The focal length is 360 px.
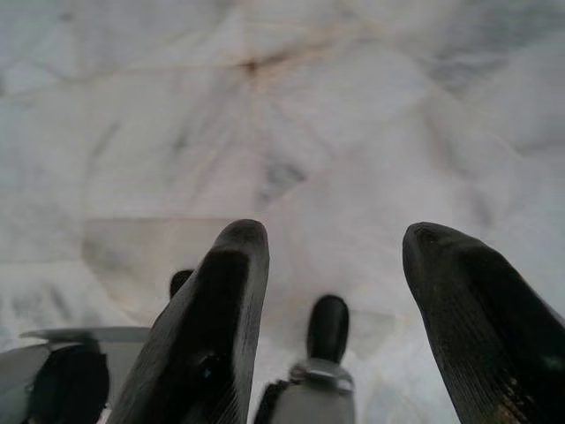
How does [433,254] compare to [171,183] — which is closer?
[433,254]

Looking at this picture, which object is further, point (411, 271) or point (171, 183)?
point (171, 183)

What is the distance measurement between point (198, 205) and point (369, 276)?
359 millimetres

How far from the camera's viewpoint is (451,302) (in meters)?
0.072

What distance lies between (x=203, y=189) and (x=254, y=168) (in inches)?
4.51

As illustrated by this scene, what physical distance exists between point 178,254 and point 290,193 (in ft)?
0.838

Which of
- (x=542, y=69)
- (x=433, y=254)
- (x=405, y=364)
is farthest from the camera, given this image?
(x=542, y=69)

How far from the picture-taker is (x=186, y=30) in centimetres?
80.8

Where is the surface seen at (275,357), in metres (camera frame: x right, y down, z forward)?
(-0.011, 0.274, 0.655)

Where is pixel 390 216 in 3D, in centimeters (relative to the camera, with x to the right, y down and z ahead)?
(19.9, 1.7, 65.5)

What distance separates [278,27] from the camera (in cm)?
78.0

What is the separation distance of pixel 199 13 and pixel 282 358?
75.4 centimetres

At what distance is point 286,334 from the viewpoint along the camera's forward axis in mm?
657

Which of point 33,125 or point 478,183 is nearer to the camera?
point 478,183

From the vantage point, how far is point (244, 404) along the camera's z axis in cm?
7.1

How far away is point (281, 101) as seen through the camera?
2.399ft

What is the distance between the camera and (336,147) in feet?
2.277

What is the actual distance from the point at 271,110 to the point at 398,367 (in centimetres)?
53.4

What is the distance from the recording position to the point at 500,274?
0.218ft

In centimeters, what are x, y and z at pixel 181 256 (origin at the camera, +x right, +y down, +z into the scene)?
(-20.0, 9.8, 71.3)

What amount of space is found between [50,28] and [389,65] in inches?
31.17

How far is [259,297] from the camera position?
8.6cm

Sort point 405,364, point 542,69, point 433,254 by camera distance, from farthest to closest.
point 542,69 → point 405,364 → point 433,254
